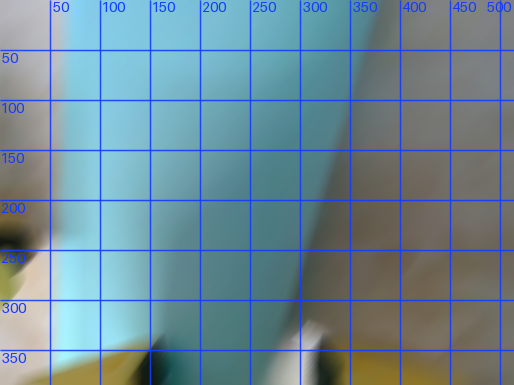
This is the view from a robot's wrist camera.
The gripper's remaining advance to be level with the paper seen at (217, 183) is 1.0 inches.
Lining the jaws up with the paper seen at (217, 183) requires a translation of 0.2 inches left and 1.6 inches up.
